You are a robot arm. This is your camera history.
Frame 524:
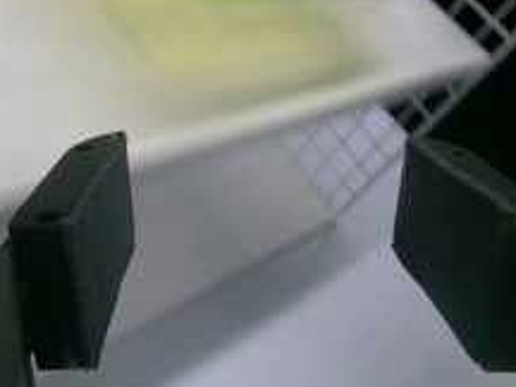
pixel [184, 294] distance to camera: 357 millimetres
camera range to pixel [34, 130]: 154 millimetres
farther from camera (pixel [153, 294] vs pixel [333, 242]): pixel [333, 242]
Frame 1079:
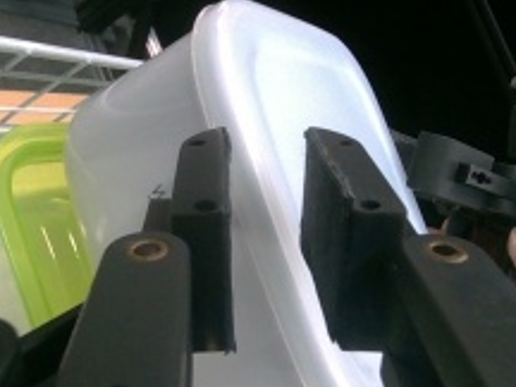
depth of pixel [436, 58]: 1285 millimetres
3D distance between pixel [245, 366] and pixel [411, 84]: 1291 millimetres
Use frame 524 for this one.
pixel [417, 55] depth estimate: 307 millimetres
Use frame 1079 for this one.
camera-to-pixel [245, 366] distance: 128 millimetres
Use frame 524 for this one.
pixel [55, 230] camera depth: 75 millimetres
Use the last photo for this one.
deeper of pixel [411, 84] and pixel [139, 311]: pixel [411, 84]
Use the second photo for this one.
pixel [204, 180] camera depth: 88 millimetres
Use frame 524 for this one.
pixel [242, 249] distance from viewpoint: 404 millimetres
